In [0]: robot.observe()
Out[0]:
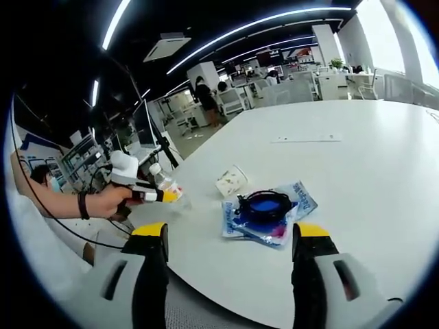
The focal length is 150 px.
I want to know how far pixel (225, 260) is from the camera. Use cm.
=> 24.5
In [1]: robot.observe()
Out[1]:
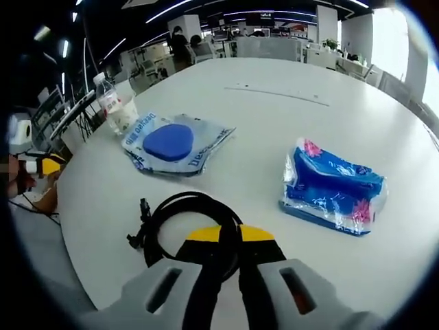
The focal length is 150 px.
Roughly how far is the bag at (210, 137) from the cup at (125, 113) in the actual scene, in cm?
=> 19.0
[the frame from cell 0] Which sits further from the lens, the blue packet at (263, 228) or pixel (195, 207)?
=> pixel (195, 207)
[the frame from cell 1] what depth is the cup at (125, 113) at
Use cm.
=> 22.9
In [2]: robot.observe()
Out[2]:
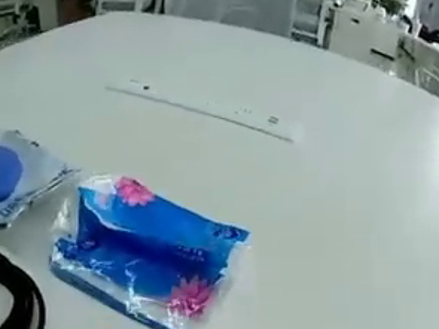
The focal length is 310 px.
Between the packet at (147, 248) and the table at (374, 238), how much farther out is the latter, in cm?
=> 8.2
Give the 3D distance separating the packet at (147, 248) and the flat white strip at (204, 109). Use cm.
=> 27.7
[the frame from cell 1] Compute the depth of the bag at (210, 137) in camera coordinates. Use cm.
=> 22.5
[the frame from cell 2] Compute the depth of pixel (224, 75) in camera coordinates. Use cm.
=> 57.8
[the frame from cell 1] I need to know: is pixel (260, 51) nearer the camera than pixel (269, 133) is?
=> Nope.
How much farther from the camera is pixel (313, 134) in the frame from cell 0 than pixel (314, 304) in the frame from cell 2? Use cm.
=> 29.8
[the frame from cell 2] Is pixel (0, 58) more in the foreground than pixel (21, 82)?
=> Nope.
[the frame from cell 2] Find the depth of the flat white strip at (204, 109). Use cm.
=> 45.0
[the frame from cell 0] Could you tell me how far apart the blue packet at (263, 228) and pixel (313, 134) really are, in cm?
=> 45.8
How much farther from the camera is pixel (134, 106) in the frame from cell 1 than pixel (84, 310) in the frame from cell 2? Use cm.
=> 6.2
